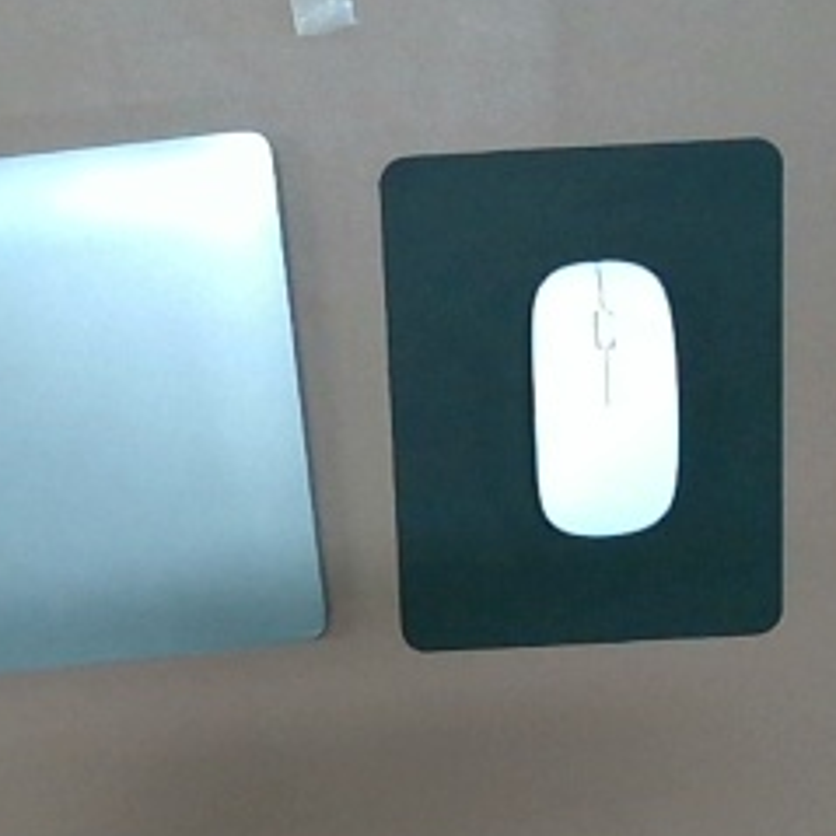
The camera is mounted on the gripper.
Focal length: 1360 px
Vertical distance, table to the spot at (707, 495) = 0 millimeters
